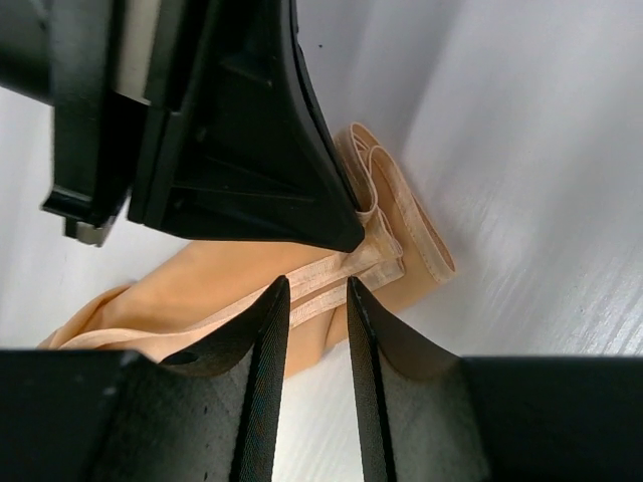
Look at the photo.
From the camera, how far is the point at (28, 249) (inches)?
12.9in from the camera.
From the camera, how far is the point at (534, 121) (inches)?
6.0in from the camera.
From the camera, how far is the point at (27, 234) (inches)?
12.9in from the camera.
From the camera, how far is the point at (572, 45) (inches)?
5.8in from the camera.
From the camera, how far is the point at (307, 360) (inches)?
7.9in from the camera.
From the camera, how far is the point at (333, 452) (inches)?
7.9in from the camera.
